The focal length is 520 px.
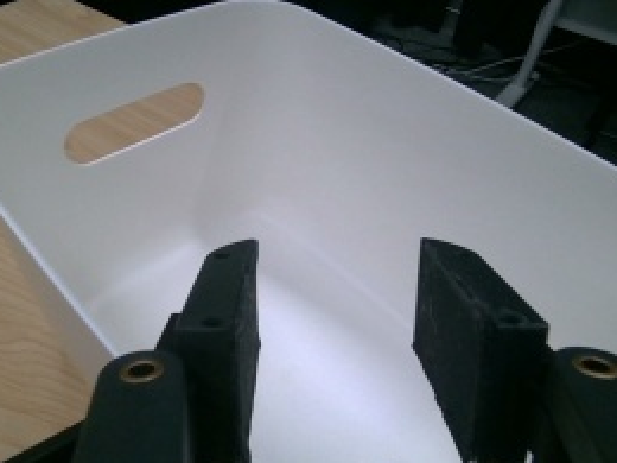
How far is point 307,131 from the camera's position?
0.30m

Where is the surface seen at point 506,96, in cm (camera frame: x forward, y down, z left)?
(174.2, -44.9, -65.9)

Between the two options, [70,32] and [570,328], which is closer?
[570,328]

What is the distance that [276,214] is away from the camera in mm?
345

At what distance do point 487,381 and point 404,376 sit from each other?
225 mm

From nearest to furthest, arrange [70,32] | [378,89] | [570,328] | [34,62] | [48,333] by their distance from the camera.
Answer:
[34,62], [570,328], [378,89], [48,333], [70,32]

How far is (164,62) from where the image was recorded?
256 mm

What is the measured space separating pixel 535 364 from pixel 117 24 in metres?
0.58

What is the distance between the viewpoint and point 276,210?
34.4cm

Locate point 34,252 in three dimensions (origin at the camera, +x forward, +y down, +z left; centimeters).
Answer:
(12.7, 0.5, 6.9)

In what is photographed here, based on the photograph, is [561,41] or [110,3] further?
[561,41]

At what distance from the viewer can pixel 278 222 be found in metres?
0.34

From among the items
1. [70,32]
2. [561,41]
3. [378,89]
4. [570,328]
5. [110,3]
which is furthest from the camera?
[561,41]

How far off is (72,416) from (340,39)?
23.2 centimetres

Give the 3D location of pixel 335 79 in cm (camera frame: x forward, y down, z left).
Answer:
(27.0, -7.9, -1.4)

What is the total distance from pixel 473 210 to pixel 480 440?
18.4 centimetres

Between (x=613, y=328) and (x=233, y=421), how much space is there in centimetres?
19.9

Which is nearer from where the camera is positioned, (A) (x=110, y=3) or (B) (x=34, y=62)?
(B) (x=34, y=62)

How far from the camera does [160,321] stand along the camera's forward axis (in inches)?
11.50

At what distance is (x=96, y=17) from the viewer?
55.0cm

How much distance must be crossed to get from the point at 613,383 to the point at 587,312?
0.18 m

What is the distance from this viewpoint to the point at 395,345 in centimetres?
30.0

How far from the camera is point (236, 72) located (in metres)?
0.29
